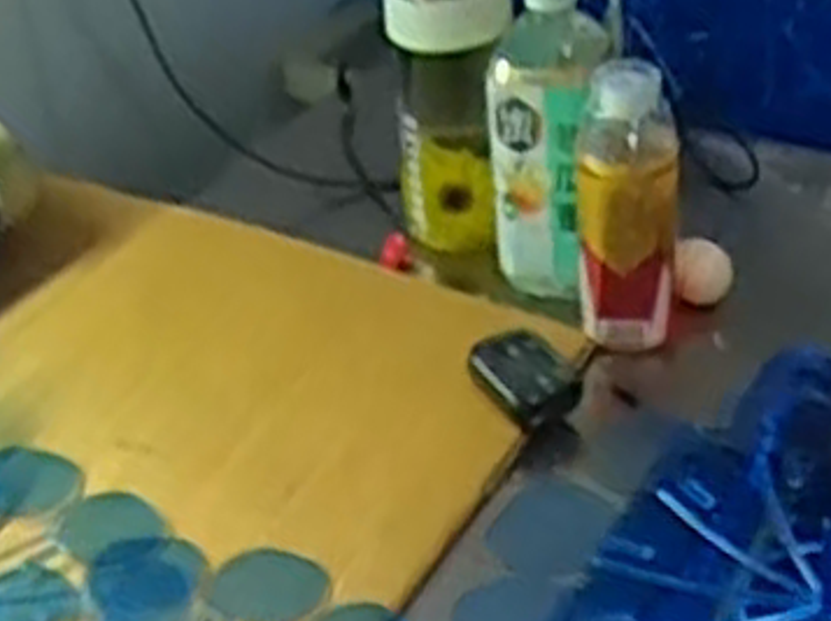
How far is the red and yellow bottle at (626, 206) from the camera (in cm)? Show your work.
Edge pixels: (626, 58), (626, 353)
True size ≈ 19.4 cm
Size in pixels = 353 - 58 = 295 px
Focal length ≈ 1510 px
Distance = focal length * true size / size in pixels = 1510 * 19.4 / 295 = 99.3 cm
